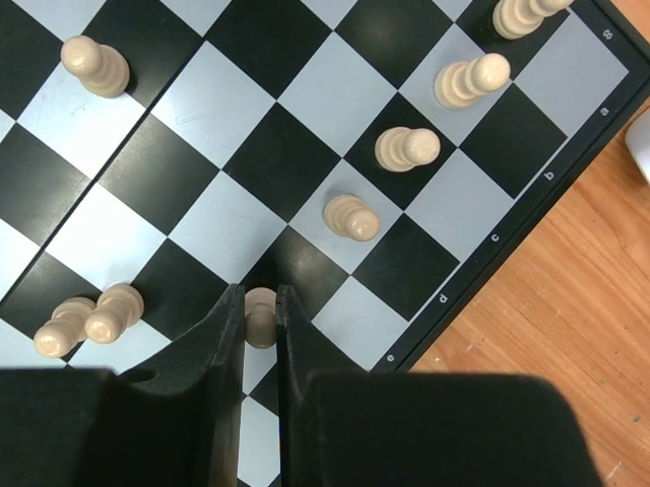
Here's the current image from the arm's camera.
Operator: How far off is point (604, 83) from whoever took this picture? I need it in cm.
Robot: about 18 centimeters
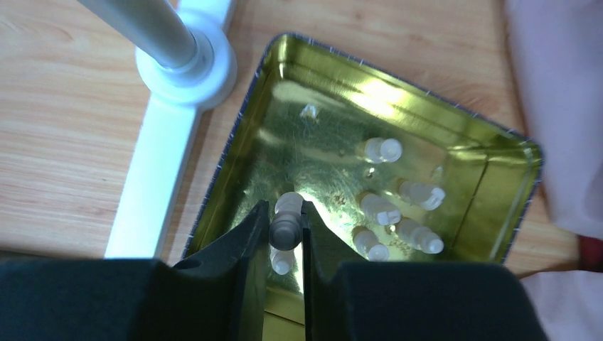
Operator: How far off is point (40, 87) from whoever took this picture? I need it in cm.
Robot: about 21 centimeters
